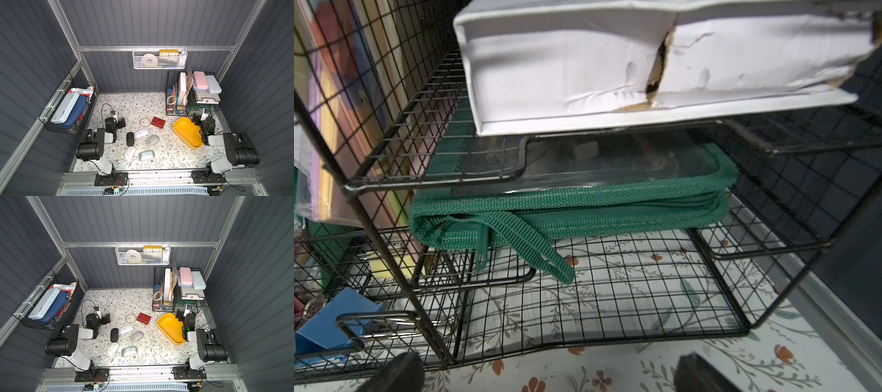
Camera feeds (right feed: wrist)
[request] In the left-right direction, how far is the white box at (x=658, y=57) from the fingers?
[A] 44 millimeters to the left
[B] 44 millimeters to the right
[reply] B
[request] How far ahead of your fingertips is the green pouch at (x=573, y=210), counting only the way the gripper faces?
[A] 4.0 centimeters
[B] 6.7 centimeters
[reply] B
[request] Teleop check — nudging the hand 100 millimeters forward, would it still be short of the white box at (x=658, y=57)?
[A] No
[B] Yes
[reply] A
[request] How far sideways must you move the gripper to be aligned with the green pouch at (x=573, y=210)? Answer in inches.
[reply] 0.4 inches to the right
